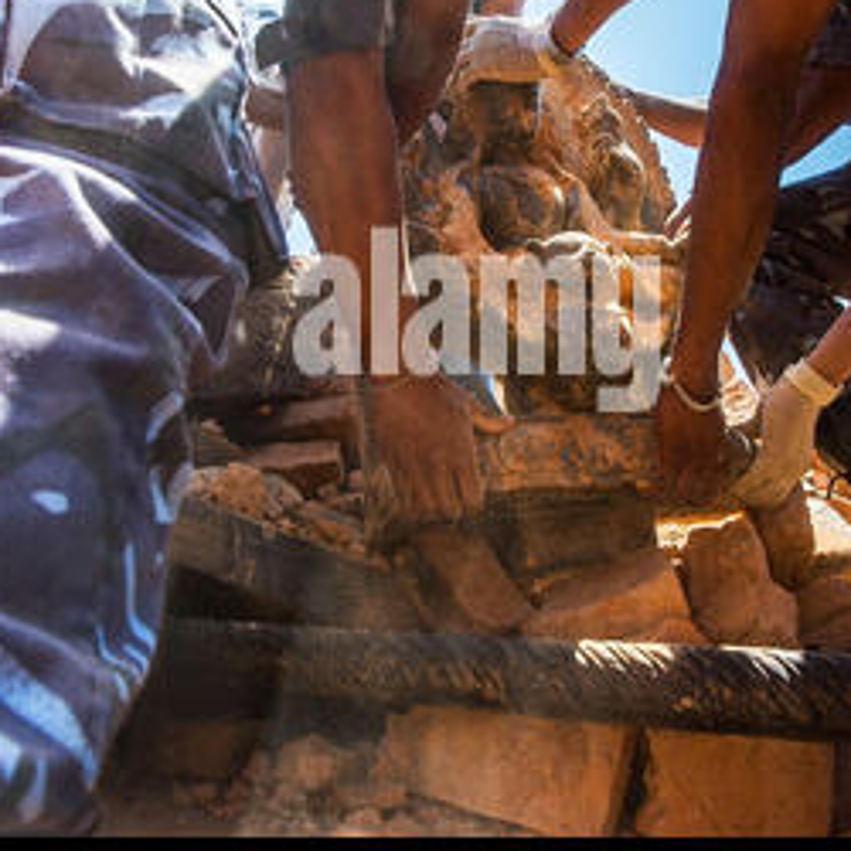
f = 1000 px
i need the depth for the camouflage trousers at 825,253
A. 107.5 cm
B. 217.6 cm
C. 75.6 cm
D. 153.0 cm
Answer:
D.
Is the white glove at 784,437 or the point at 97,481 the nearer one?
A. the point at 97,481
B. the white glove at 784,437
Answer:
A.
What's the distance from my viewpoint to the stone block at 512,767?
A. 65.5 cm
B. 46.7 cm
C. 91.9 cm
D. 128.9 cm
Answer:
C.
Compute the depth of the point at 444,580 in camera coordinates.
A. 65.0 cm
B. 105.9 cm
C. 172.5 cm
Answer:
B.
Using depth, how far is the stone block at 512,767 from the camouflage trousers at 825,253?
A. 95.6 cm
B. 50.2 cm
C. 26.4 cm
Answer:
A.
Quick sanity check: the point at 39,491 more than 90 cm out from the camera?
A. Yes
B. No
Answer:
B.
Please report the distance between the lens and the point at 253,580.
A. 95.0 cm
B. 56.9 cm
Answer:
A.
